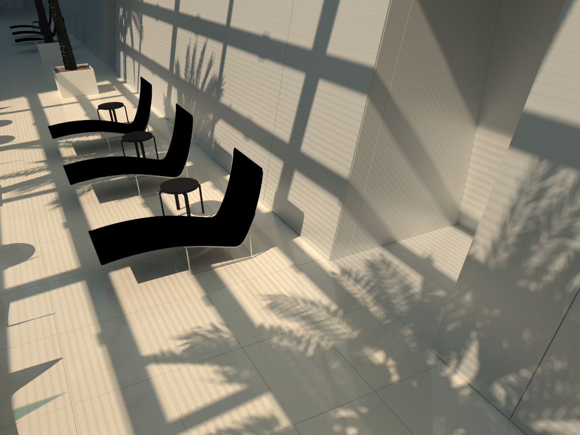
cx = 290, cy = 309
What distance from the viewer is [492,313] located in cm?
418

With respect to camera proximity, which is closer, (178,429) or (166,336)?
(178,429)

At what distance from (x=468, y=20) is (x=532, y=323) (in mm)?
3601

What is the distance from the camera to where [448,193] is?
21.8 feet

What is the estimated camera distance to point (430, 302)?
553 cm

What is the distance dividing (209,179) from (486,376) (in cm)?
605

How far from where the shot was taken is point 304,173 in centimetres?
660

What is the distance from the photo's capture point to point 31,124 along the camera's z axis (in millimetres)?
11683

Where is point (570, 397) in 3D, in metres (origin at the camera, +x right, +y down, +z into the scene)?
(2.07, 0.65, 3.65)

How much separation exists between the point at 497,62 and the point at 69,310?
18.6 ft

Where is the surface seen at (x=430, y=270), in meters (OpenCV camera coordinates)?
(1.72, -0.48, 6.07)

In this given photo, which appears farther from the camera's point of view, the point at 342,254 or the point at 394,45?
the point at 342,254

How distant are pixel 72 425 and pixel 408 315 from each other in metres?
3.46

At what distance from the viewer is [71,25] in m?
24.2

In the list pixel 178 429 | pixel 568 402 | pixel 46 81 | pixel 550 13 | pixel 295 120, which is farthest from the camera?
pixel 46 81

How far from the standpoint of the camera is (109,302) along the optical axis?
568 cm

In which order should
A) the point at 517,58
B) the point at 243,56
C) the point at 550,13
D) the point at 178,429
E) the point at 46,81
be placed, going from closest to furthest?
the point at 178,429
the point at 550,13
the point at 517,58
the point at 243,56
the point at 46,81

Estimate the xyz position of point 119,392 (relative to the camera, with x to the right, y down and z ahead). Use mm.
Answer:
(-1562, 758, 4518)

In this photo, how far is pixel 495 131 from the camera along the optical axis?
6006mm

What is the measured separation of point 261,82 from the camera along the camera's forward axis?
7.41 metres

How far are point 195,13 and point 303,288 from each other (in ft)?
22.6

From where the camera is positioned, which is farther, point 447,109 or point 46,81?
point 46,81

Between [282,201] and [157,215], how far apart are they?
1.93 metres
